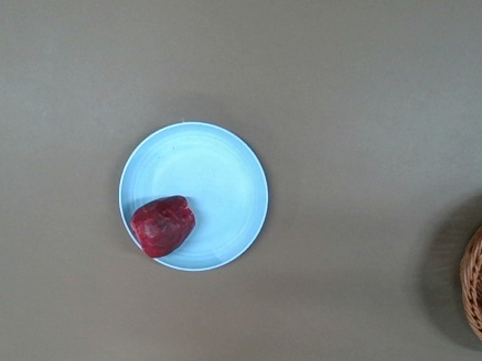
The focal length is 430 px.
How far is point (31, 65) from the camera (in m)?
0.56
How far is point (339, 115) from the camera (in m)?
0.57
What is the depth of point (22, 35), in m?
0.56
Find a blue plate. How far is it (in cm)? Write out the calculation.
Location: (196, 161)
Endpoints: (119, 196), (267, 196)
Apparent size = 267 - 119 = 148 px
Physical size: about 20.0 cm
Distance = focal length * physical size / apparent size = 430 * 20.0 / 148 = 58.1 cm
